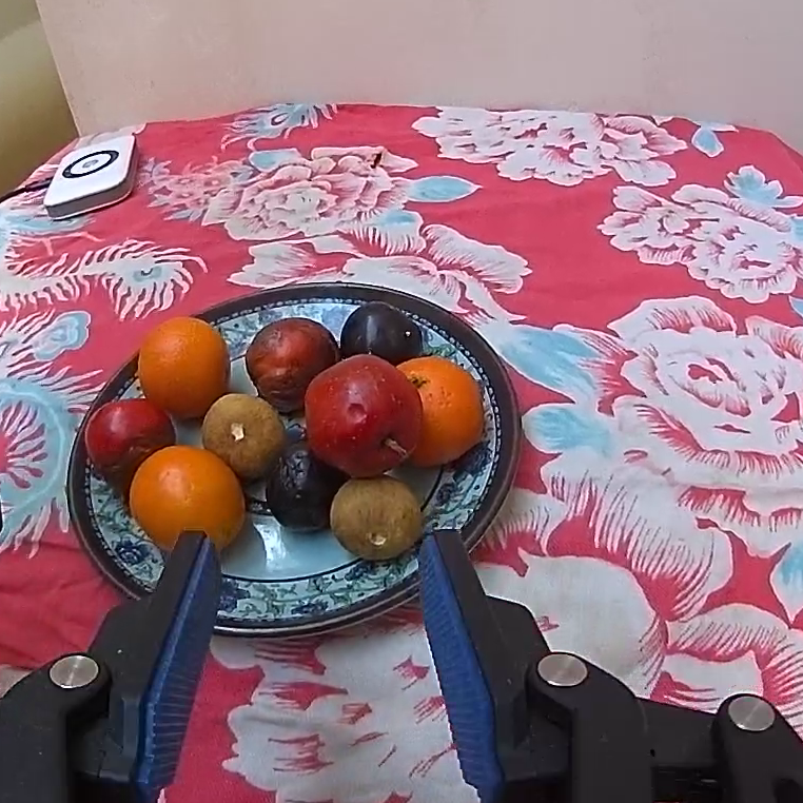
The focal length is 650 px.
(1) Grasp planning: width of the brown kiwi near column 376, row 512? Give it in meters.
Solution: 0.024
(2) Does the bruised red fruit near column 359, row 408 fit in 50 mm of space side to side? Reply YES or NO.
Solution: YES.
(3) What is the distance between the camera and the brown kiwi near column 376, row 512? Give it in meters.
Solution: 0.168
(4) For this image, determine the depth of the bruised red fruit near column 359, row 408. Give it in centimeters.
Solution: 16.4
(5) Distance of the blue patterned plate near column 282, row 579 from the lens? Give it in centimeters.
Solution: 17.9
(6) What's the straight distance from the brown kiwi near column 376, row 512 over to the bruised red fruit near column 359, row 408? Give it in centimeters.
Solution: 2.9
